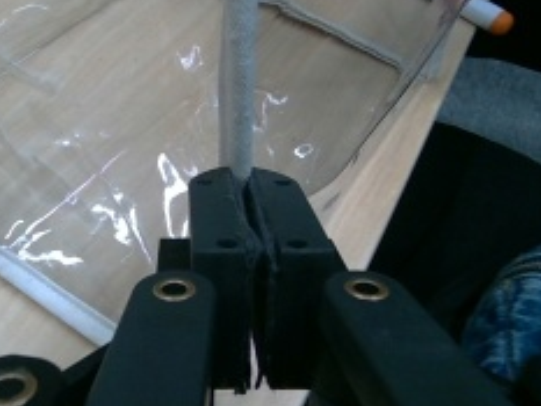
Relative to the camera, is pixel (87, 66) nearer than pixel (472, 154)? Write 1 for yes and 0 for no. 1
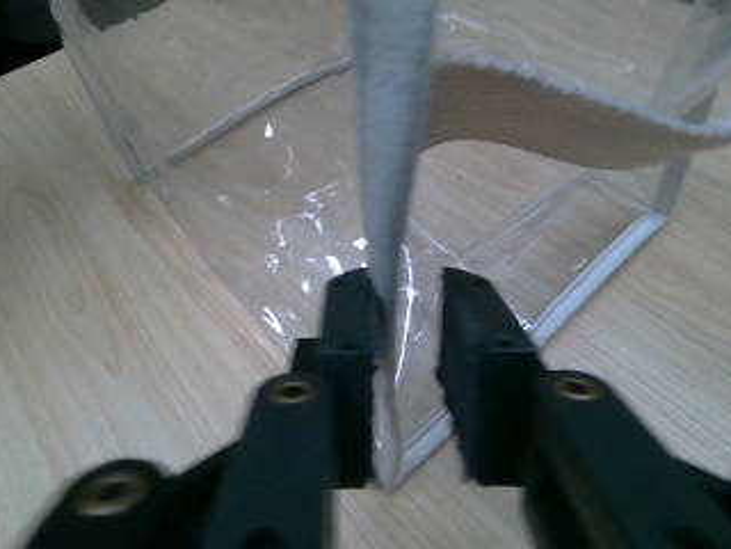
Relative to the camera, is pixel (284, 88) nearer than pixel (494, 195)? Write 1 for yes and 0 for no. 0
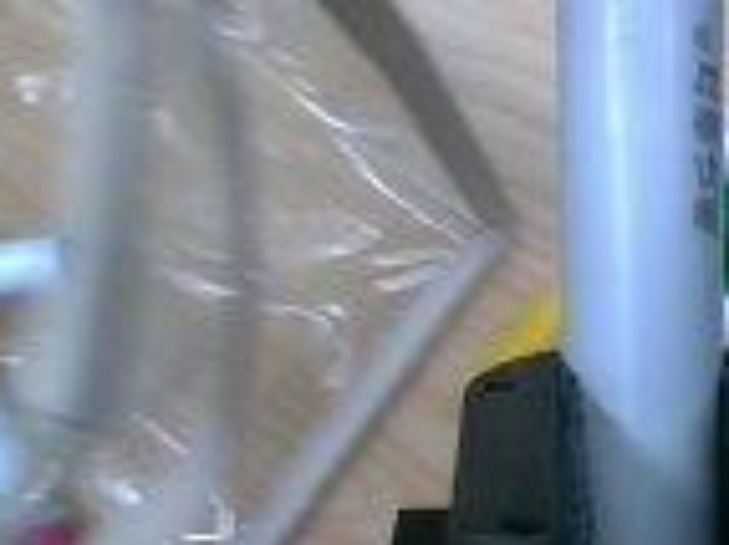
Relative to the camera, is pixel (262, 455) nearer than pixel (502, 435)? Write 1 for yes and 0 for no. 0
